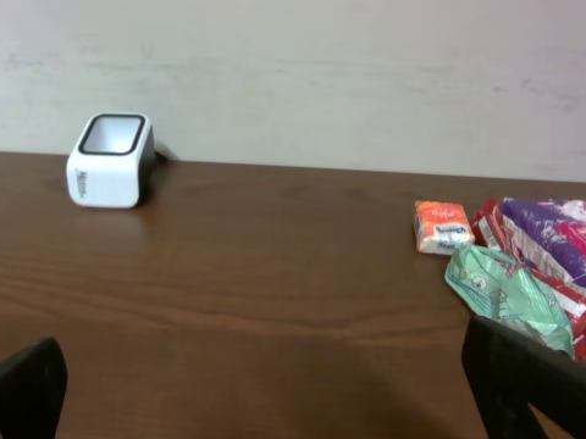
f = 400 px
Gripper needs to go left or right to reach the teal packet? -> Right
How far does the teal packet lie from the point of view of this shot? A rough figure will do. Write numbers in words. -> Three hundred sixteen millimetres
